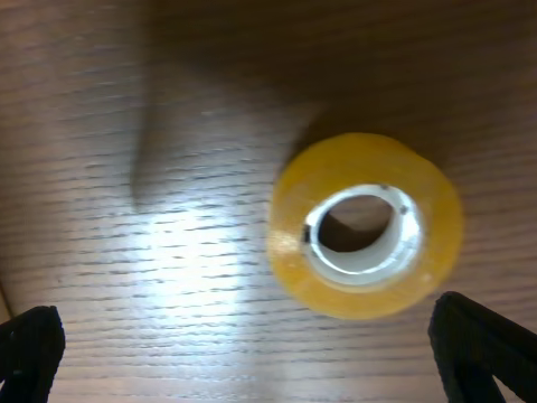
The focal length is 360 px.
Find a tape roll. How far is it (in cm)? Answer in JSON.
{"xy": [363, 284], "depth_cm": 11.3}
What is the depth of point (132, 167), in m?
0.12
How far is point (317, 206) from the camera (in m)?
0.10
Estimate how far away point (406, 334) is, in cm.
13.9
